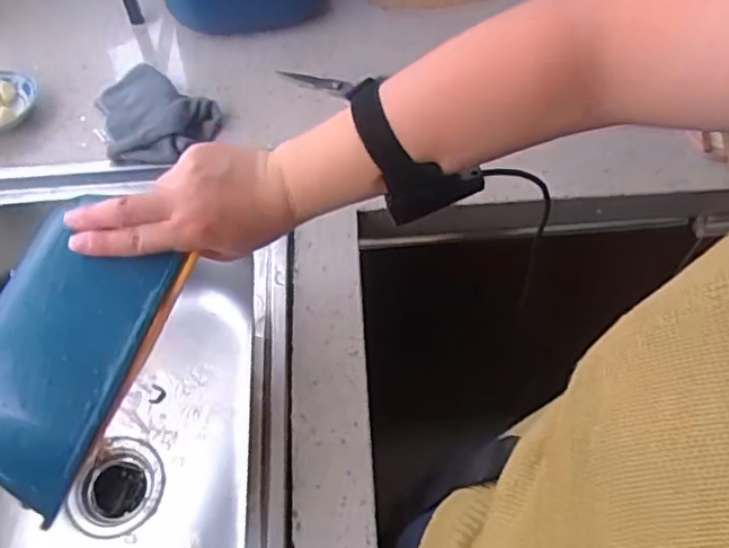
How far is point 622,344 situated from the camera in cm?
21.6

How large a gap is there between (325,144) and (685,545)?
0.305 metres

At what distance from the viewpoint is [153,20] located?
2.778ft

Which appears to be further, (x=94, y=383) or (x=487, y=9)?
(x=487, y=9)

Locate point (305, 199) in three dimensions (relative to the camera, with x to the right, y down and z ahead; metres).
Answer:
(-0.038, -0.049, 0.427)

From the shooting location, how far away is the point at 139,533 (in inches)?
27.83

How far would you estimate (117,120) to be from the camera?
72.6 centimetres

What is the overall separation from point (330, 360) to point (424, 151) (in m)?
0.253

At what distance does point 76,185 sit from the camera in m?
0.701

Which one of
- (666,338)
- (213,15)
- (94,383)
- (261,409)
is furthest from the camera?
(213,15)

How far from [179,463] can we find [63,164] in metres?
0.358

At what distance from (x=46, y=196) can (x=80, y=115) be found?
4.99 inches

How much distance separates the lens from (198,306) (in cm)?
82.4

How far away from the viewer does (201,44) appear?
819mm

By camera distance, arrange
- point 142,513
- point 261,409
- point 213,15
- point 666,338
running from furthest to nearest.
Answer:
point 213,15 > point 142,513 > point 261,409 > point 666,338

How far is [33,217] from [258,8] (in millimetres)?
359

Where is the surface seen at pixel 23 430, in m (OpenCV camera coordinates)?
(-0.206, 0.094, 0.390)

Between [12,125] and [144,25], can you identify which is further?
[144,25]

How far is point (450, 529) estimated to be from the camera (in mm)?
363

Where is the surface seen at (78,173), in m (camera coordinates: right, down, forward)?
(-0.309, -0.109, 0.702)

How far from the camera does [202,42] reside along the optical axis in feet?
2.693

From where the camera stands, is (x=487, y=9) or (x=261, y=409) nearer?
(x=261, y=409)

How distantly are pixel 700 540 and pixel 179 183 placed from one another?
1.119 ft
